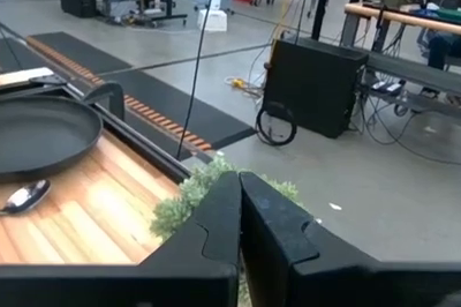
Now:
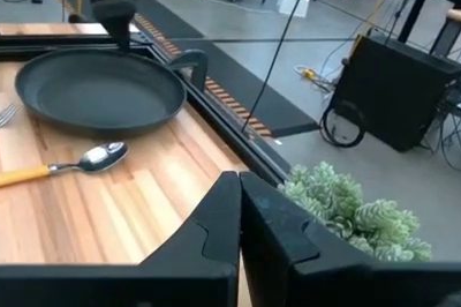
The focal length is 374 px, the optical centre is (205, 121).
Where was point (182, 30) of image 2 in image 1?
[109, 63]
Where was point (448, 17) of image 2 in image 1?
[346, 11]
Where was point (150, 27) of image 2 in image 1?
[76, 66]
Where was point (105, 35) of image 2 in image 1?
[19, 82]
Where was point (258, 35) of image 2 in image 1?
[185, 55]
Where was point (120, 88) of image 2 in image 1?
[39, 130]
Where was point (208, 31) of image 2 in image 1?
[134, 60]
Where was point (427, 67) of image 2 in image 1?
[337, 58]
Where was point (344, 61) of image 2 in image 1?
[266, 66]
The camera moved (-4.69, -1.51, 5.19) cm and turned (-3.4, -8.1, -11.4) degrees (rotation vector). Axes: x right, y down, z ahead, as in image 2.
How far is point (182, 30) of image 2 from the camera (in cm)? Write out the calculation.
Match in image 1: (109, 63)
Lens distortion: small
With the camera's turn undone = (109, 63) rotated by (3.4, 8.1, 11.4) degrees = (178, 29)
Shift in x = 178 - 182 = -4 px, too small to triangulate
Depth by eye ≈ 342.4 cm
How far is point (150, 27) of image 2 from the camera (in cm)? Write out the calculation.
Match in image 1: (76, 66)
Lens distortion: small
With the camera's turn undone = (76, 66) rotated by (3.4, 8.1, 11.4) degrees = (146, 27)
Shift in x = 146 - 150 = -4 px, too small to triangulate
Depth by eye ≈ 333.1 cm
